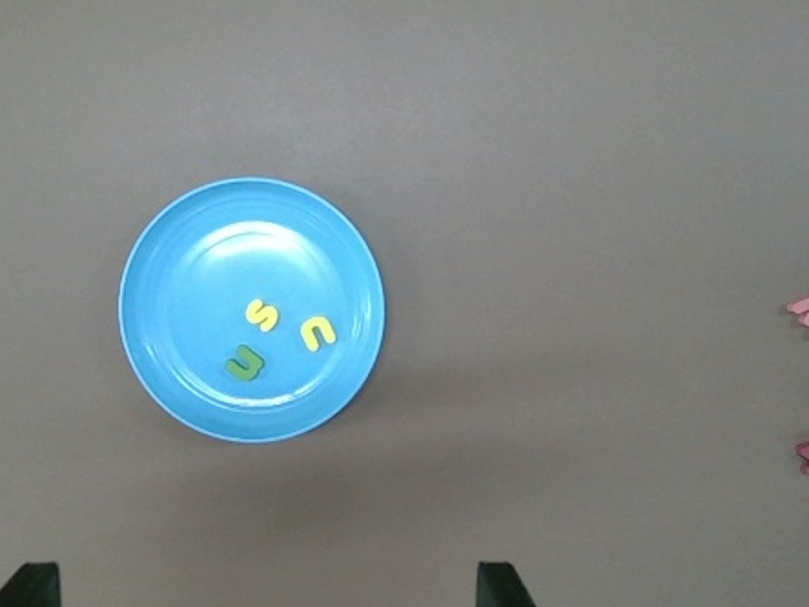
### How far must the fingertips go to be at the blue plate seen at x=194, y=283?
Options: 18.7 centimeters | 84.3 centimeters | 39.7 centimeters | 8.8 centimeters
39.7 centimeters

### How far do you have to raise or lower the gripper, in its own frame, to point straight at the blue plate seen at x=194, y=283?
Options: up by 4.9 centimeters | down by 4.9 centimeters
up by 4.9 centimeters

